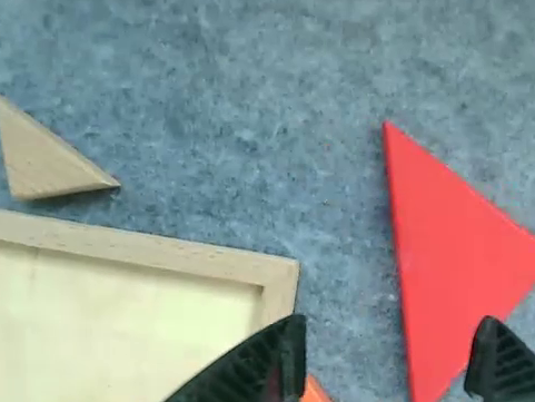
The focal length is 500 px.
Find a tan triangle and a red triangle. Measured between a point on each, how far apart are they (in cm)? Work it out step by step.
Tan triangle: at (42, 165), depth ≈ 16.2 cm
Red triangle: at (467, 263), depth ≈ 15.7 cm
Gap across the image ≈ 13.9 cm
Depth gap = 16.2 - 15.7 = 0.5 cm
Straight-line distance = sqrt(gap across the image^2 + depth gap^2) = sqrt(13.9^2 + 0.5^2) = 13.9 cm
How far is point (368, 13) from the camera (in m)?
0.163
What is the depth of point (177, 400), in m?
0.091
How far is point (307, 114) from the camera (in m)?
0.166
